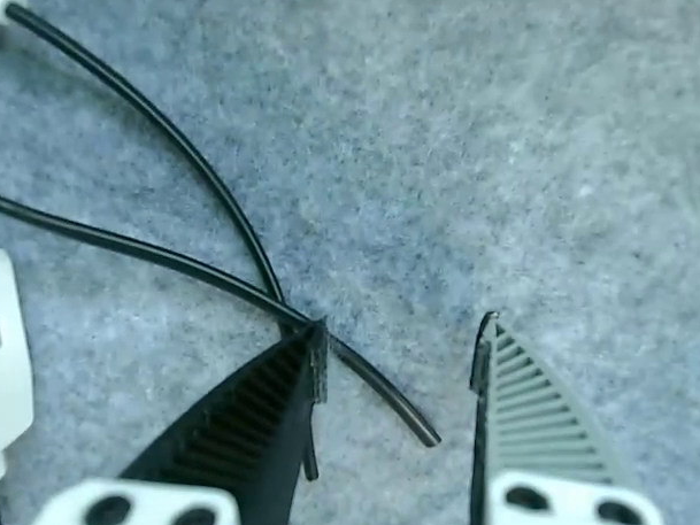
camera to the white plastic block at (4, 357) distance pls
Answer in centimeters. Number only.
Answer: 12.4
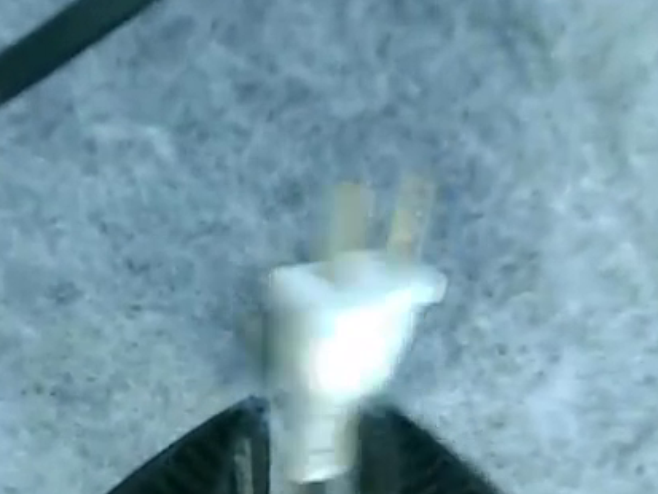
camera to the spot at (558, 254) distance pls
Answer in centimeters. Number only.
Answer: 11.7
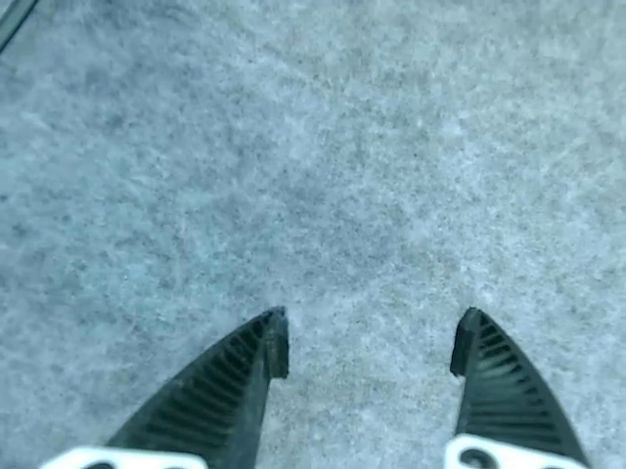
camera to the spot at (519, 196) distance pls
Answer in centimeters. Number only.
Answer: 14.9
